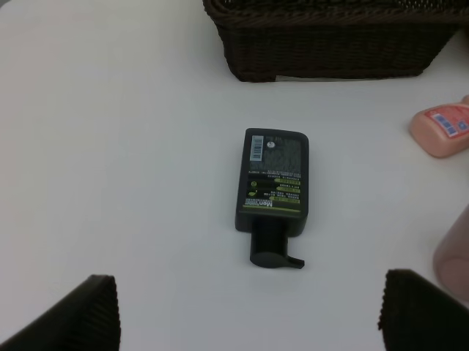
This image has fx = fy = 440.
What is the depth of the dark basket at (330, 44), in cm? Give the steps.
Actual span ≈ 24.4 cm
Opposite edges: (222, 41), (448, 41)
Span in pixels = 448 - 222 = 226 px
Depth = focal length × actual span / span in pixels = 440 × 24.4 / 226 = 47.5 cm
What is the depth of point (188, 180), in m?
0.44
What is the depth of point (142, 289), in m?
0.38
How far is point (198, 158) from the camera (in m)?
0.46
